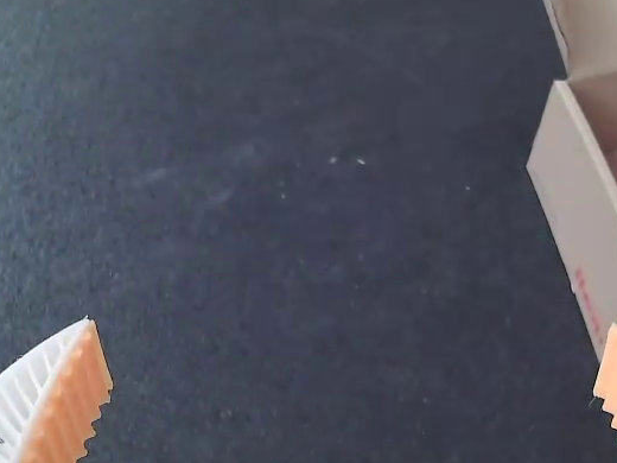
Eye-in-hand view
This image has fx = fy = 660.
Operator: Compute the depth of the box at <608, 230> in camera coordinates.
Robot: 0.269 m or so.
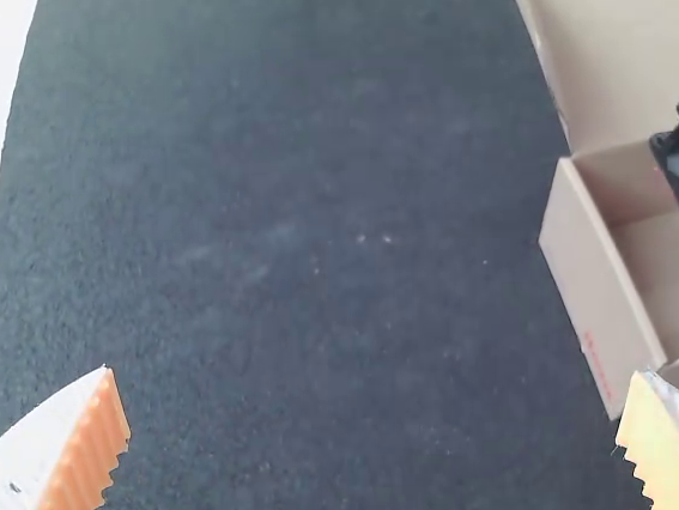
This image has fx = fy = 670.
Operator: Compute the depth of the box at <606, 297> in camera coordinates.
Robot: 0.315 m or so.
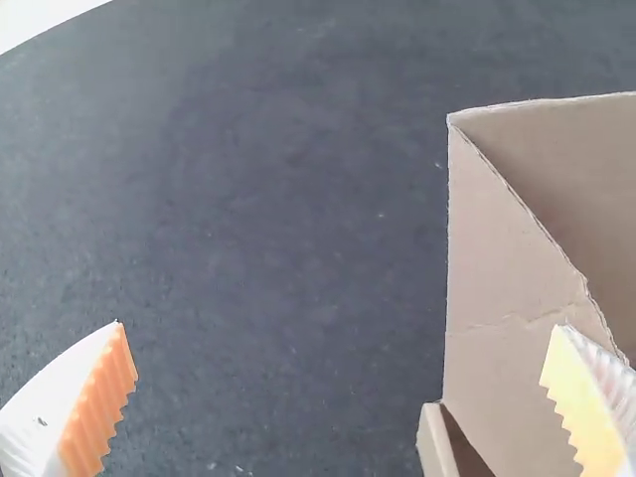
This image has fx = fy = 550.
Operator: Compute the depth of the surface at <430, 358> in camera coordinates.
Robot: 0.308 m or so.
